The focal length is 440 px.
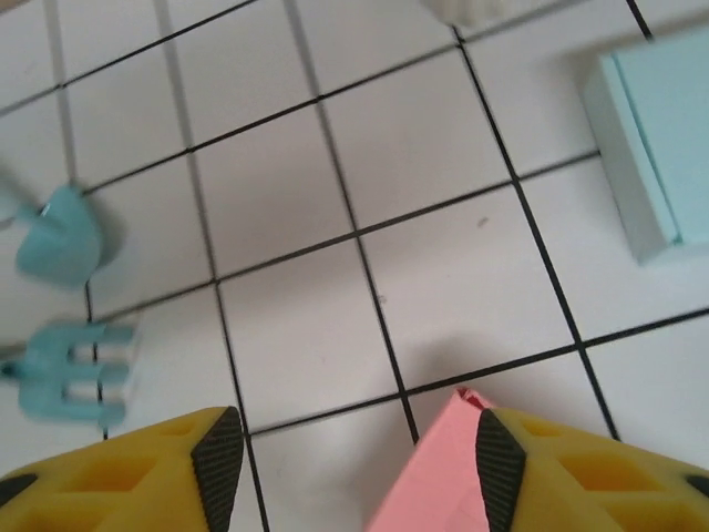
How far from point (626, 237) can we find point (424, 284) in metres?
0.112

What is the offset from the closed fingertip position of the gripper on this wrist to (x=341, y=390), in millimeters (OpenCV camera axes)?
(-8, 38, 165)

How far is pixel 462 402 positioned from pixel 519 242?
10.2 cm

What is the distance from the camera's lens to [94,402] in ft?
0.956

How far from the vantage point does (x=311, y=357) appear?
10.50 inches

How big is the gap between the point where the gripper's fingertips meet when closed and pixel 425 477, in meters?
0.133

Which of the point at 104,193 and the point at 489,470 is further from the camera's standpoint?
the point at 104,193

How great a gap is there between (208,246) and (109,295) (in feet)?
0.271

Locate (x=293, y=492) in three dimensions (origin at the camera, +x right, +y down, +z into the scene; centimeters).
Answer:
(-3.5, 13.1, 25.5)

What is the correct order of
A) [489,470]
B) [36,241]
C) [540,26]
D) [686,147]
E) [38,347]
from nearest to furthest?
[489,470] → [686,147] → [540,26] → [38,347] → [36,241]

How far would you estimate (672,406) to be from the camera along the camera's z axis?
220mm

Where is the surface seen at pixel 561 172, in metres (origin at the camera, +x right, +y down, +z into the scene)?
(0.121, -0.056, 0.252)

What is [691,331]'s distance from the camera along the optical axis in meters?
0.224

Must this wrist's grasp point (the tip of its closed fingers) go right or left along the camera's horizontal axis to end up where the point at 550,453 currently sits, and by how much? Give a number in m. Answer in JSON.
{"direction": "right", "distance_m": 0.030}

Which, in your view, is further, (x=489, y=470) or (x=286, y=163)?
(x=286, y=163)

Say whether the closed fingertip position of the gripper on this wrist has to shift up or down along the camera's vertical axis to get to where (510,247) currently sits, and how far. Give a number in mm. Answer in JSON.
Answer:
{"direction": "up", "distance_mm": 46}

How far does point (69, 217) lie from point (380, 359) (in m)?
0.250

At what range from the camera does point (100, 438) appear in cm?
29.0

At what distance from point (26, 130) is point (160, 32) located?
13.7 cm

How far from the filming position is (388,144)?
28.0cm

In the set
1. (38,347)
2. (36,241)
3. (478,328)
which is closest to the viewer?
(478,328)

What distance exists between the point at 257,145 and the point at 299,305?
4.54 inches

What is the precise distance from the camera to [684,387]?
8.67 inches

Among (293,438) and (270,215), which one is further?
(270,215)

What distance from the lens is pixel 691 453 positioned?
21.5 cm

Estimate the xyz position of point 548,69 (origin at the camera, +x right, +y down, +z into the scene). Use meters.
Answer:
(0.120, -0.121, 0.265)

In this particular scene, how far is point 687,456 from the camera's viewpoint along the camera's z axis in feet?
0.705
